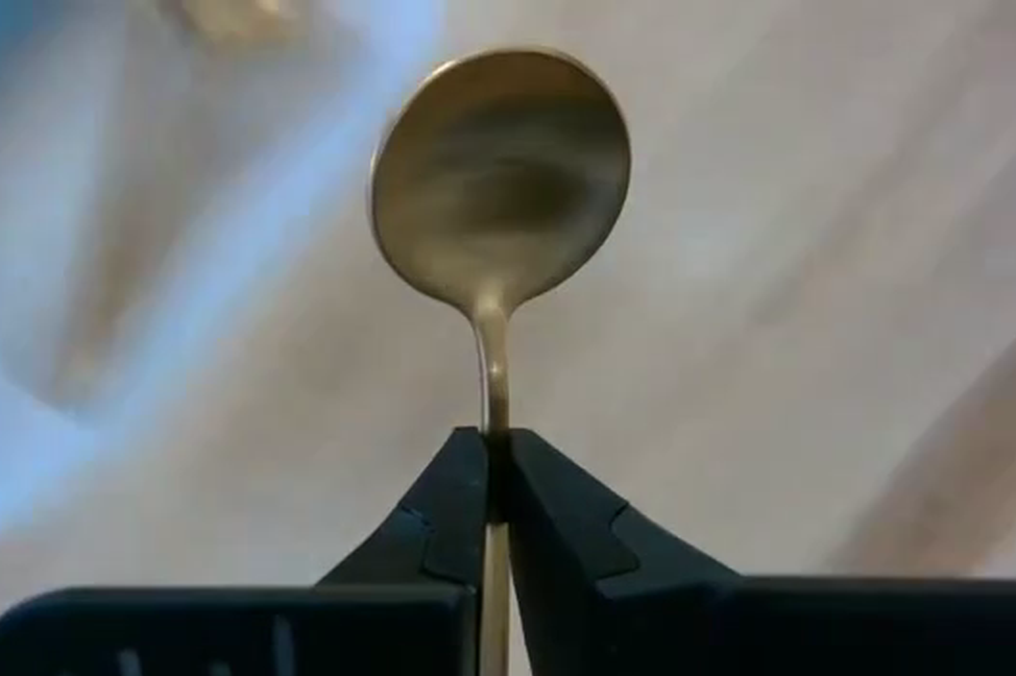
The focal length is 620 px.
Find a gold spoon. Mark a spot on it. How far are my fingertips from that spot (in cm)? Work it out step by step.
Where the fingertips would meet: at (493, 459), depth ≈ 11.0 cm
Gold spoon: at (500, 183), depth ≈ 9.9 cm
Forward = object depth − fingertip depth = 9.9 − 11.0 = -1.1 cm
Right of the fingertips ≈ 0.0 cm
Down from the fingertips ≈ -4.6 cm
Total distance = √(forward² + right² + down²) = √((-1.1)² + 0.0² + (-4.6)²) = 4.7 cm
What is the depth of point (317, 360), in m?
0.208
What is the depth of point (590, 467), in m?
0.207
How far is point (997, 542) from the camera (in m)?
0.204
